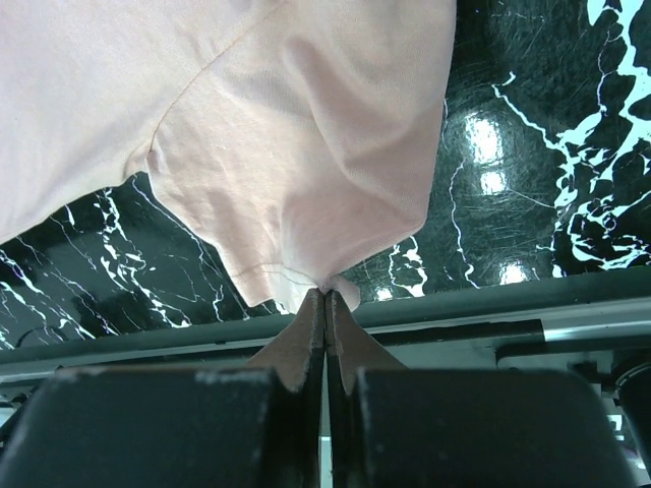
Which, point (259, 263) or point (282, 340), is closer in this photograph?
point (282, 340)

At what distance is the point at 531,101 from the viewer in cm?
18.5

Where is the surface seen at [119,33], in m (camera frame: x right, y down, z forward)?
(-0.112, -0.115, 0.210)

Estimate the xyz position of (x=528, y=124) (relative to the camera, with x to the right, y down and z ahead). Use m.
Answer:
(0.096, -0.060, 0.191)

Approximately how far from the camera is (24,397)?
51.0 cm

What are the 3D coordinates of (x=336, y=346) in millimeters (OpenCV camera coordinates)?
(2, 23, 93)

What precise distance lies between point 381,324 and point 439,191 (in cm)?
12.0

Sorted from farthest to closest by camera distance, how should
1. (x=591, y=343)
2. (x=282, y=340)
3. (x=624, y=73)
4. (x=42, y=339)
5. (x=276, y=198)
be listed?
(x=42, y=339)
(x=591, y=343)
(x=276, y=198)
(x=624, y=73)
(x=282, y=340)

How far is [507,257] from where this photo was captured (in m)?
0.236

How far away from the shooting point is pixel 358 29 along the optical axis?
0.175 metres

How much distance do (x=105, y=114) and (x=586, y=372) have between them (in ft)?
1.142

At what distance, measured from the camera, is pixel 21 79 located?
0.240m

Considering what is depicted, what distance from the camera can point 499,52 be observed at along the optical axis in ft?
0.579

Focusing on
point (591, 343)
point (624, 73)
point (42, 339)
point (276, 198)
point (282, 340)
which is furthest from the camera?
point (42, 339)

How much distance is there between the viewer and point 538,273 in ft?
0.779

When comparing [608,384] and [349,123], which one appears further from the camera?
[608,384]

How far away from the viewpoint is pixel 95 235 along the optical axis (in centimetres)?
30.8

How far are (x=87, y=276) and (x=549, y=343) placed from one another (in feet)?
1.201

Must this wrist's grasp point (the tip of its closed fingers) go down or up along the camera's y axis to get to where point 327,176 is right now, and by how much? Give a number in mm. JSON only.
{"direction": "up", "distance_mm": 57}

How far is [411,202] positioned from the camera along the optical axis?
0.196 meters

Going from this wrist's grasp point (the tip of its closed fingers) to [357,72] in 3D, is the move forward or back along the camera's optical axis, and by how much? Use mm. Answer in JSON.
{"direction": "forward", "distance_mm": 34}

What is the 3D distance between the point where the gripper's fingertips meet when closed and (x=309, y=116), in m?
0.102

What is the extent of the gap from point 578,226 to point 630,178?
0.109ft

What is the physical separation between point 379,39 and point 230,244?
147 mm

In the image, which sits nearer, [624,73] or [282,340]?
[282,340]

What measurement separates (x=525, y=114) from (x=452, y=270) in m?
0.101

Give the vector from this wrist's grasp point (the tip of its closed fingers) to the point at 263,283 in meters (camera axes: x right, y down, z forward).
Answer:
(-0.043, 0.004, 0.123)
